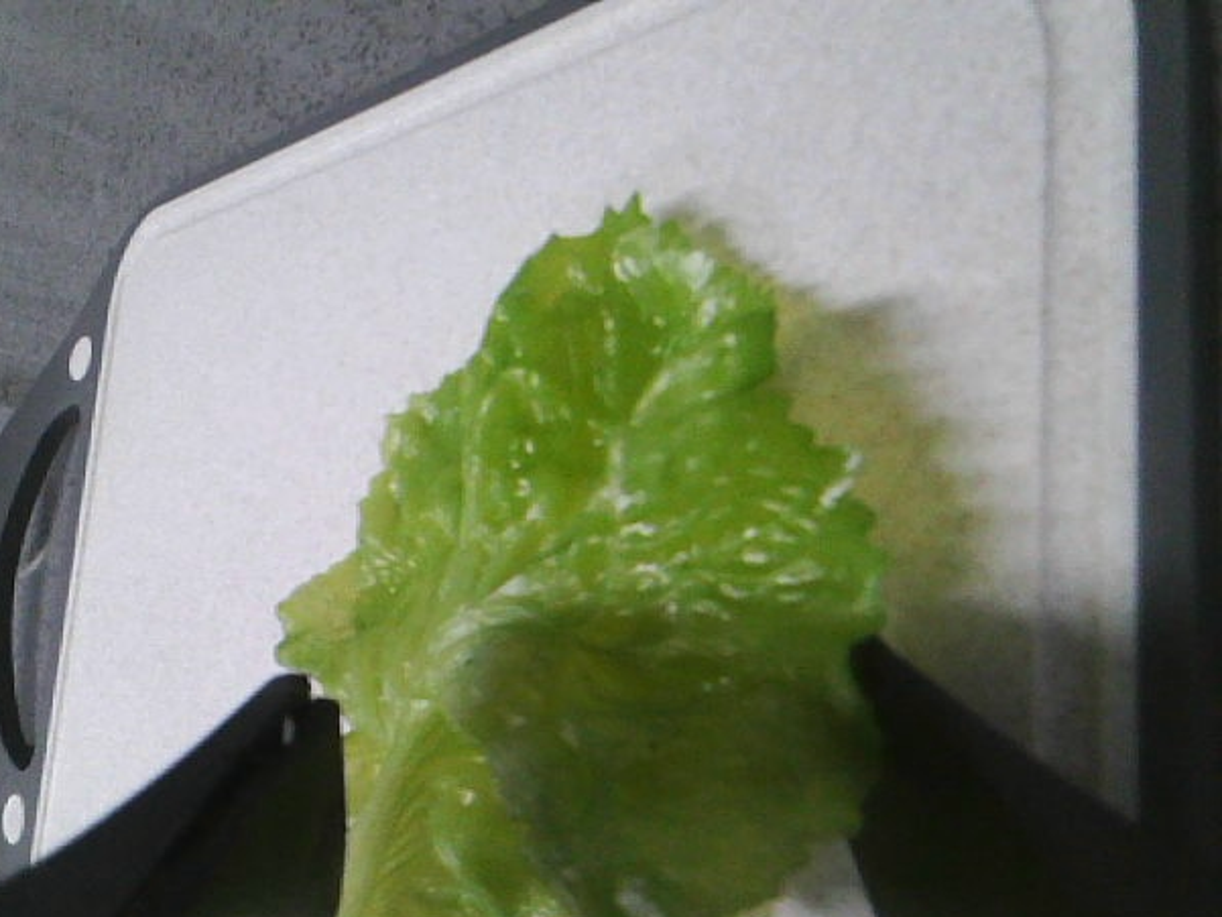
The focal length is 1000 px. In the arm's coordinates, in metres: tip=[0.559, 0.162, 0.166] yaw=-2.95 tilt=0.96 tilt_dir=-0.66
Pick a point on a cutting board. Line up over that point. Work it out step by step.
Cutting board: pixel (922, 161)
Where the gripper would land: (590, 739)
Error right in the picture: about 0.035 m
Error up in the picture: about 0.075 m
Picture right, in the arm's axes = (cos(yaw), sin(yaw)) = (cos(-2.95), sin(-2.95)) = (-0.982, -0.190)
Picture up, in the arm's axes = (-sin(yaw), cos(yaw)) = (0.190, -0.982)
Move = error right * picture right + error up * picture up = 0.035 * (-0.982, -0.190) + 0.075 * (0.190, -0.982) = (-0.020, -0.080) m
New position = tip + move = (0.559, 0.162) + (-0.020, -0.080) = (0.539, 0.082) m
Distance to move = sqrt((-0.020)^2 + (-0.080)^2) = 0.082 m
Lined up before moving (within 0.02 m)? 0.082 >= 0.02, so no
